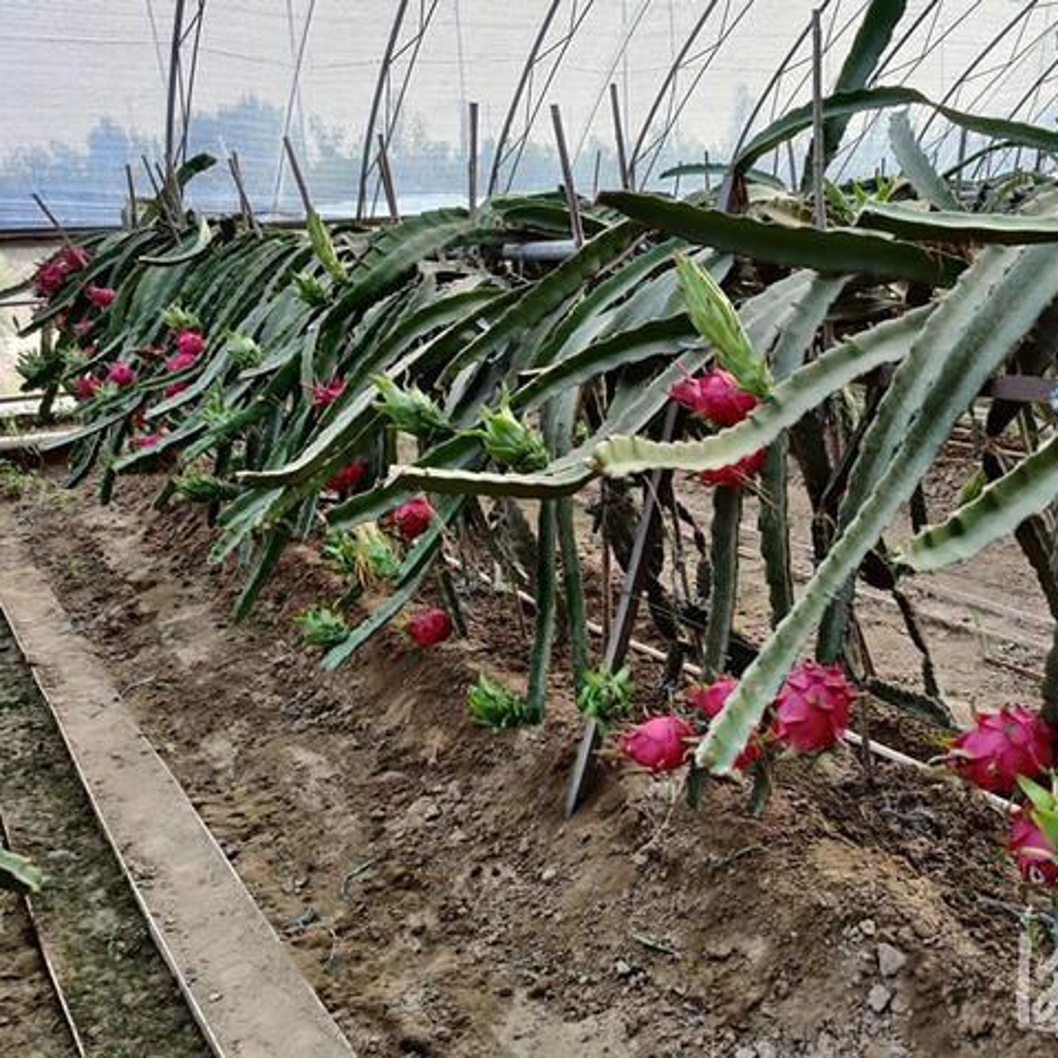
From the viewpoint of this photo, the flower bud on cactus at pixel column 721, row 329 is 1.8 m away.
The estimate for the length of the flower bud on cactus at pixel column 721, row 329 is 0.2 m.
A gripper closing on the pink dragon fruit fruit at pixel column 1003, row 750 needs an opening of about 0.1 m.
